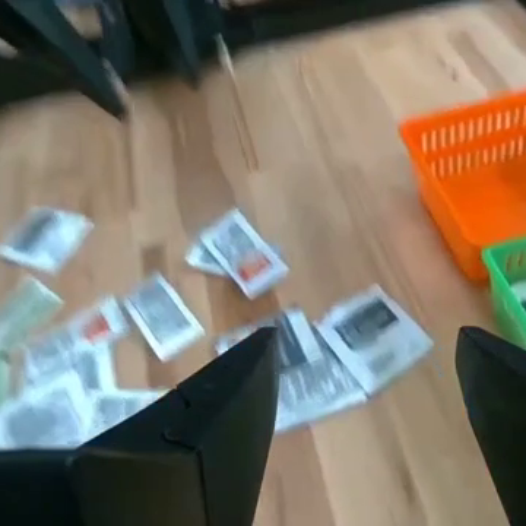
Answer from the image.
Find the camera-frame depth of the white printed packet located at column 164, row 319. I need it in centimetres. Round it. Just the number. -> 31
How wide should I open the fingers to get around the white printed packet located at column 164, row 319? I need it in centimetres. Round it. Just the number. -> 3
